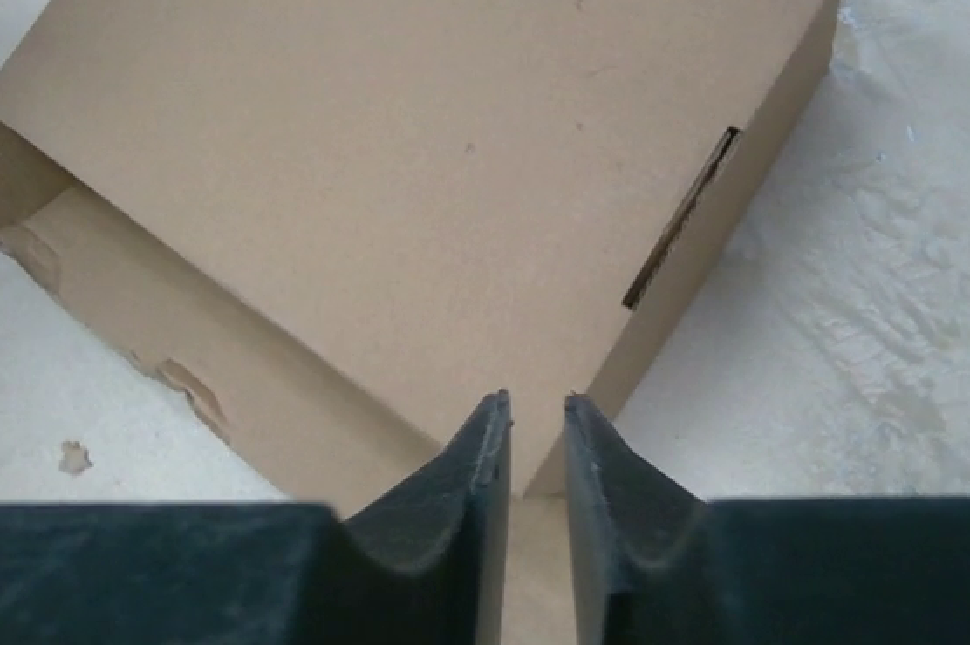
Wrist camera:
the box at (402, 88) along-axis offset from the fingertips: 12.4 cm
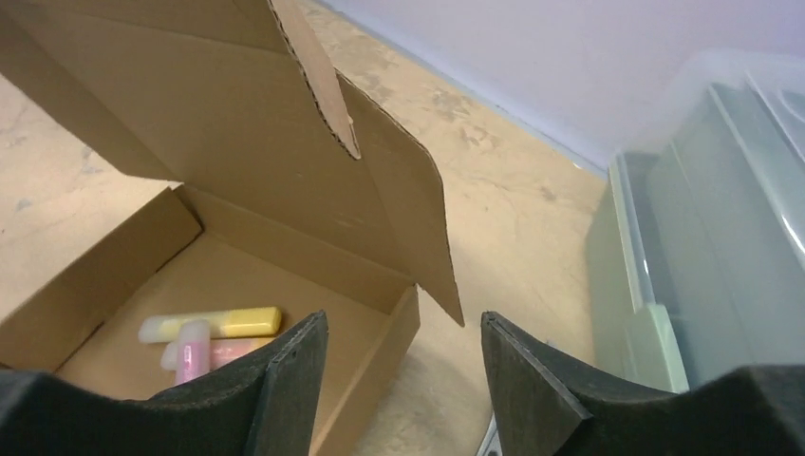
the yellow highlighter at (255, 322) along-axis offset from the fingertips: 9.6 cm
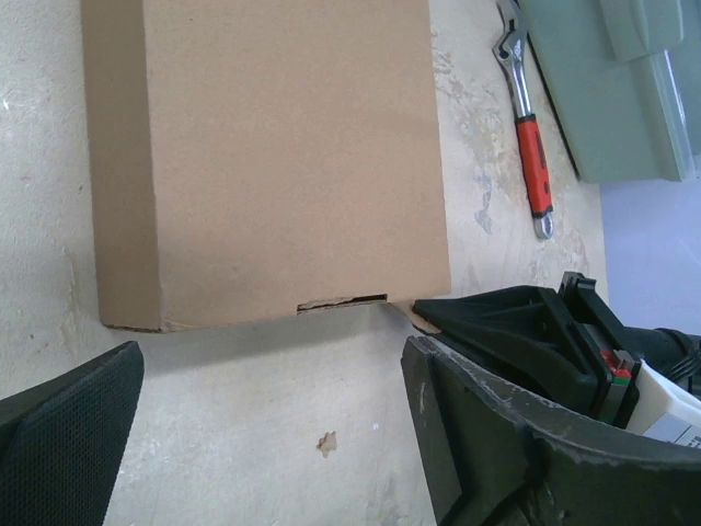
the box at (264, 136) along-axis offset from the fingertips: 9.1 cm
